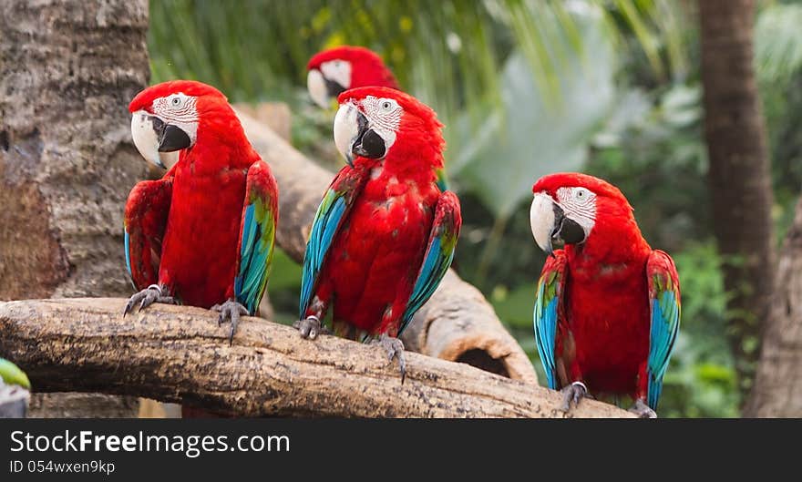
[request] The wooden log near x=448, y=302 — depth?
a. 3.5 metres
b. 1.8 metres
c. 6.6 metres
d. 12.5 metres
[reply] b.
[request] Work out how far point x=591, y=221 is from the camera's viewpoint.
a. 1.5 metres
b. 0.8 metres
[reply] a.
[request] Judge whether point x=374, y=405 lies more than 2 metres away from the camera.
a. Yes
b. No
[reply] b.
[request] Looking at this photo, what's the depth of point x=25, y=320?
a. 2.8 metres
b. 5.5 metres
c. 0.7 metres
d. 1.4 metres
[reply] d.
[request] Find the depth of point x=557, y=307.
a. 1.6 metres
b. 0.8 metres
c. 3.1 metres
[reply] a.
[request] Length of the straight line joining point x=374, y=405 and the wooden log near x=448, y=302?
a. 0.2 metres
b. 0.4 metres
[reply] b.
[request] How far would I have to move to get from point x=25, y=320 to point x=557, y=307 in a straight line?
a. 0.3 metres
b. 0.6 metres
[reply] b.
